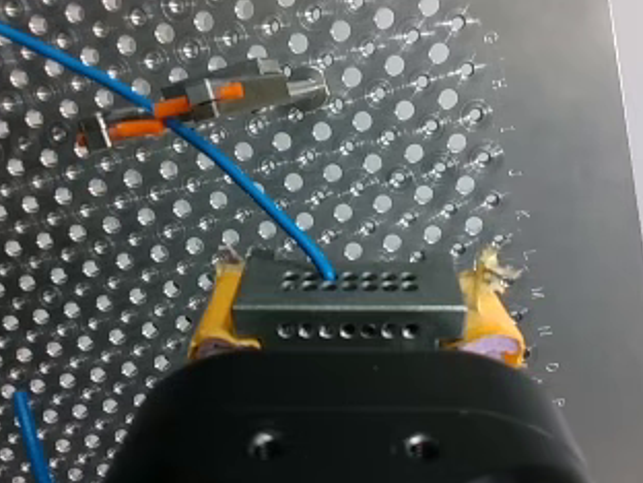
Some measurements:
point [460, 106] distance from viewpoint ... 0.282 metres
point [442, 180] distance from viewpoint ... 0.293 metres
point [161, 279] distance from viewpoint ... 0.334 metres
